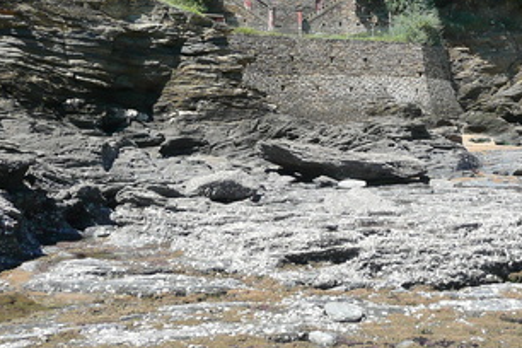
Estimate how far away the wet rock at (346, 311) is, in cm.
472.7
